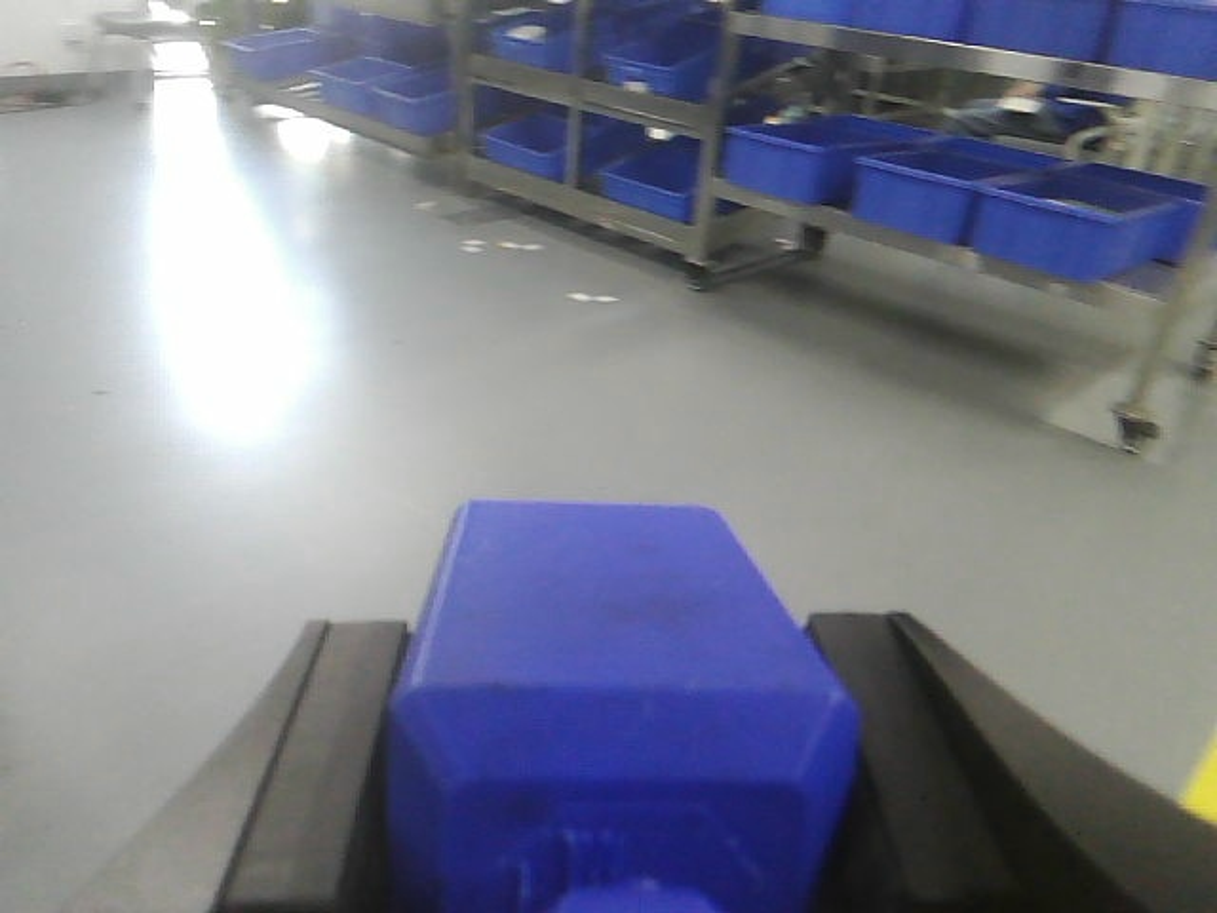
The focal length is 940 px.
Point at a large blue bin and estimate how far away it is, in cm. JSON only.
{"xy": [618, 733], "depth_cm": 8.3}
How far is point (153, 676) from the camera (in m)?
1.445
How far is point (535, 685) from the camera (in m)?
0.086
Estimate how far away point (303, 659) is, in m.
0.101
